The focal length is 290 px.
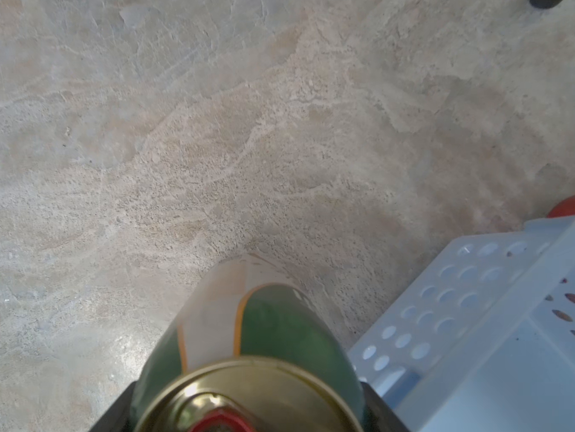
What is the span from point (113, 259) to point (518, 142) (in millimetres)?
266

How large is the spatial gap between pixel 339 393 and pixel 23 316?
0.20m

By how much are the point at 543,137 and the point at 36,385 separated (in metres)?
0.35

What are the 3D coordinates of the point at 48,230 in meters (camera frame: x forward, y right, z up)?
(0.161, -0.152, -0.008)

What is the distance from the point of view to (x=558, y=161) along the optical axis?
0.21m

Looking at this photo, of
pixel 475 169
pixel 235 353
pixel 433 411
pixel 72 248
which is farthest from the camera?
pixel 475 169

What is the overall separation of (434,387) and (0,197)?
246 mm

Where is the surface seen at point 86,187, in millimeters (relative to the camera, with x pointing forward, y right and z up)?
(167, -128, 17)

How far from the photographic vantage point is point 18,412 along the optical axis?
0.15 metres

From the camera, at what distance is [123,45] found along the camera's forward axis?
0.577 ft

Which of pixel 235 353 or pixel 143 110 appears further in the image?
pixel 143 110

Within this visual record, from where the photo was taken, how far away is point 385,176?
7.64 inches

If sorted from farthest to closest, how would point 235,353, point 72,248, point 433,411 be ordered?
point 72,248, point 433,411, point 235,353

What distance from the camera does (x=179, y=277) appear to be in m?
0.17

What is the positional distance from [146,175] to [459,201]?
0.652 ft

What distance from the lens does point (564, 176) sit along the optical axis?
0.21 metres

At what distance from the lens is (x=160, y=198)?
17.3cm

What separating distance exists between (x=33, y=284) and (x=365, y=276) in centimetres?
20.9

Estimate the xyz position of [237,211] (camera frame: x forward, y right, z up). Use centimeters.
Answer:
(17.9, -3.3, 0.2)

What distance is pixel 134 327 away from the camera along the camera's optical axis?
165mm

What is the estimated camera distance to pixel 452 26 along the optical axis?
208 millimetres

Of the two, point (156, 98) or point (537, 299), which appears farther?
point (156, 98)
